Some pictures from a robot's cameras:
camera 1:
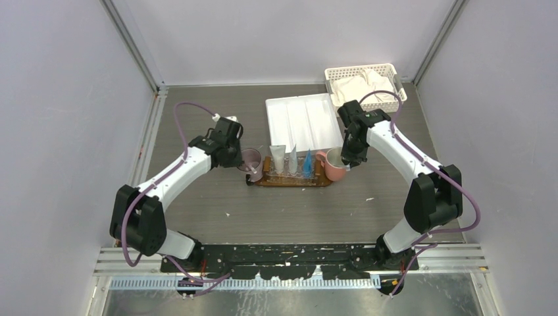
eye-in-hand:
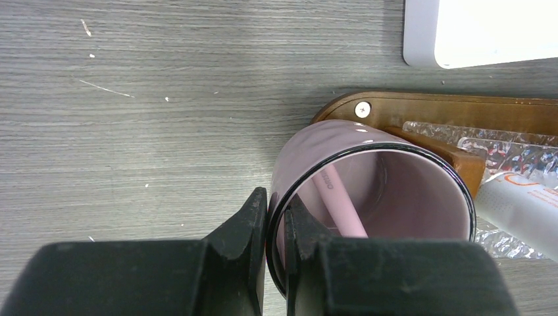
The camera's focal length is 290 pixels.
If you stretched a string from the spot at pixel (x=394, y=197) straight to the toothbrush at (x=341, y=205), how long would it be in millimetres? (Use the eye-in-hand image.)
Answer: 42 mm
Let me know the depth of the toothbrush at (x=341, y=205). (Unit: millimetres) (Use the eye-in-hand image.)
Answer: 154 mm
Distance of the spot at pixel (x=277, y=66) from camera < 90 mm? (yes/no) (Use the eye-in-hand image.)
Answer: No
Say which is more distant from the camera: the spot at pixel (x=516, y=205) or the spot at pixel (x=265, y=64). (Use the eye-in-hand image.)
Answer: The spot at pixel (x=265, y=64)
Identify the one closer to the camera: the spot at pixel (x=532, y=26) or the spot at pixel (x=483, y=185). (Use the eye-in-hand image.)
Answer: The spot at pixel (x=483, y=185)
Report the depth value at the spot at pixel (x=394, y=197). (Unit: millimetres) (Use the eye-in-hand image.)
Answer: 173 mm
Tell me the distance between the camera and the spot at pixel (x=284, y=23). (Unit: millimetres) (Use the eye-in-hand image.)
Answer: 206 mm
